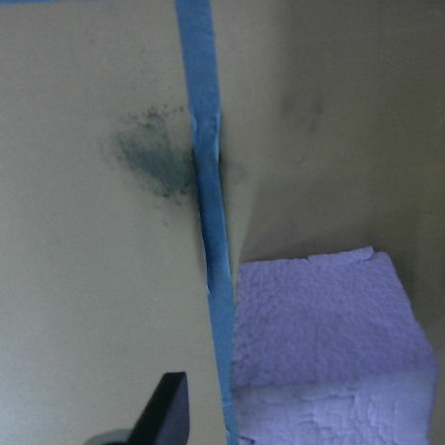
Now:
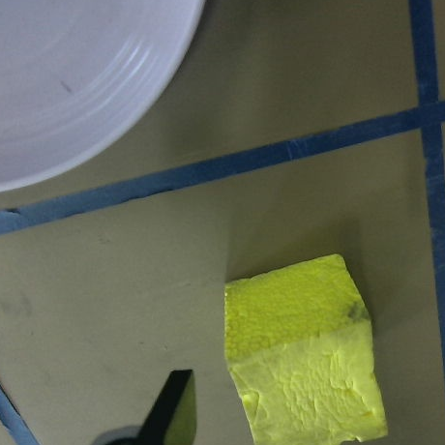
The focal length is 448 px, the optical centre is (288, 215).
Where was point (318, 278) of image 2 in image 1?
moved
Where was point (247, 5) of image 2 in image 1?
out of view
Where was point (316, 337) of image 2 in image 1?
moved
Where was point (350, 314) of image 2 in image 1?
moved
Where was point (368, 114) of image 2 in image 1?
out of view
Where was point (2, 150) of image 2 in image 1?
out of view
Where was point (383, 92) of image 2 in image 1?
out of view
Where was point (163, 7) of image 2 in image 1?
out of view
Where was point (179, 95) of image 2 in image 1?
out of view
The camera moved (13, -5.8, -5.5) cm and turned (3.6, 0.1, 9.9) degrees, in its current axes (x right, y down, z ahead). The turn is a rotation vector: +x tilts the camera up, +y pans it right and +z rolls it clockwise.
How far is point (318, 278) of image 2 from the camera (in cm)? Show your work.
Match in image 1: it moved, so can't triangulate
Depth by eye ≈ 19.8 cm
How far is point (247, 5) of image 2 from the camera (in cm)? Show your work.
Match in image 1: out of view, so can't triangulate
Depth by eye ≈ 17.1 cm
